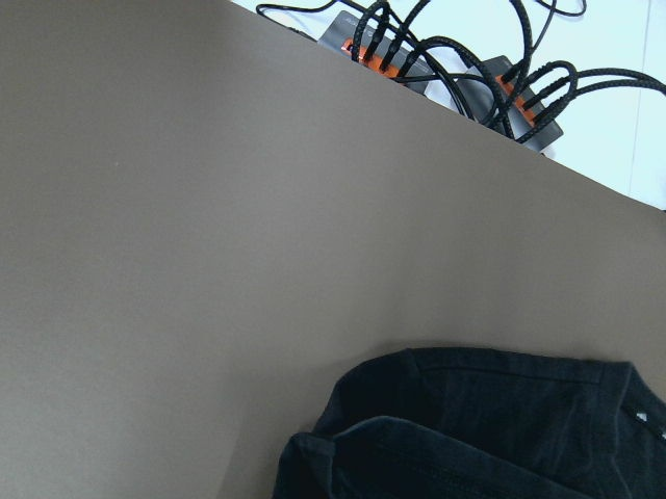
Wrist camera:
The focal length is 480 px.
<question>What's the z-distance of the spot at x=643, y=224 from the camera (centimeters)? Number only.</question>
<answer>36.1</answer>
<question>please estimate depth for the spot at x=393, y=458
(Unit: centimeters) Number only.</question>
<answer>25.9</answer>
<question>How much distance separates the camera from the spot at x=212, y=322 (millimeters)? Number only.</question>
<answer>256</answer>
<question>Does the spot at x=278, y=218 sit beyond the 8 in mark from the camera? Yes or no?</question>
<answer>yes</answer>
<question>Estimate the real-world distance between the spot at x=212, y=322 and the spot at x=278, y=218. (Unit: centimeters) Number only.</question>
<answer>7.1</answer>
